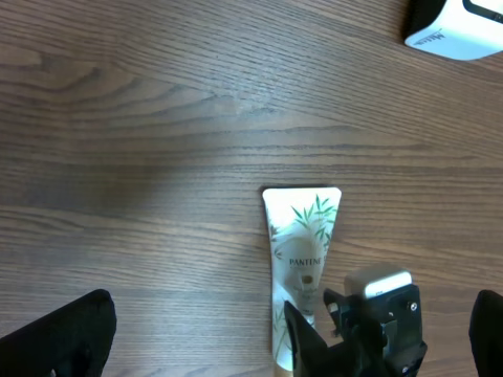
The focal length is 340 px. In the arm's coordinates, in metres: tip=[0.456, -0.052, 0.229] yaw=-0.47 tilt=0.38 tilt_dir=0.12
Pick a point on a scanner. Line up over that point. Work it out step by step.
Scanner: at (469, 16)
Spot straight below the gripper: (204, 165)
Gap right in the picture ~ 0.214 m
Gap up in the picture ~ 0.129 m
Picture right, in the arm's axes = (cos(yaw), sin(yaw)) = (cos(-0.47), sin(-0.47)) = (0.892, -0.453)
Picture up, in the arm's axes = (-sin(yaw), cos(yaw)) = (0.453, 0.892)
Move = gap right * picture right + gap up * picture up = 0.214 * (0.892, -0.453) + 0.129 * (0.453, 0.892) = (0.249, 0.018) m
Target = tip + move = (0.456, -0.052) + (0.249, 0.018) = (0.705, -0.034) m
Length of the move = sqrt(0.249**2 + 0.018**2) = 0.250 m
Lined up before the move (within 0.02 m)? 0.250 >= 0.02, so no
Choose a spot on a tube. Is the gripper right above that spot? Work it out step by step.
Tube: at (301, 236)
Spot straight below the gripper: (204, 165)
Gap right in the picture ~ 0.091 m
Gap up in the picture ~ -0.074 m
Picture right, in the arm's axes = (cos(yaw), sin(yaw)) = (cos(-0.47), sin(-0.47)) = (0.892, -0.453)
Picture up, in the arm's axes = (-sin(yaw), cos(yaw)) = (0.453, 0.892)
Move = gap right * picture right + gap up * picture up = 0.091 * (0.892, -0.453) + (-0.074) * (0.453, 0.892) = (0.048, -0.107) m
Target = tip + move = (0.456, -0.052) + (0.048, -0.107) = (0.504, -0.159) m
Length of the move = sqrt(0.048**2 + (-0.107)**2) = 0.117 m
Lined up (within 0.02 m)? 0.117 >= 0.02, so no
